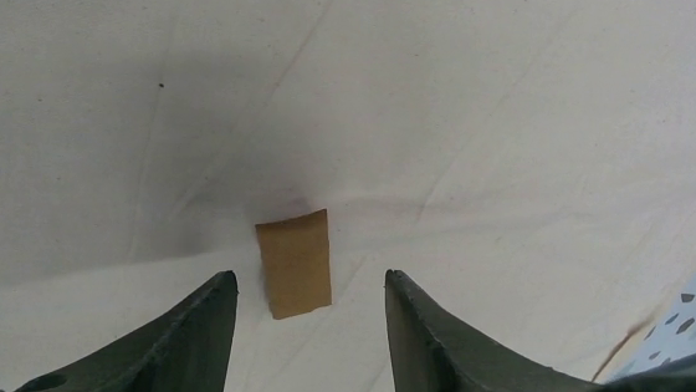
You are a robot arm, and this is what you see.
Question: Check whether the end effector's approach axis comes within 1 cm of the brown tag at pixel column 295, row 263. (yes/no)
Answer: no

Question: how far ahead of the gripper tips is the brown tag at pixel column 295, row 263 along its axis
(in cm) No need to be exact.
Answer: 2 cm

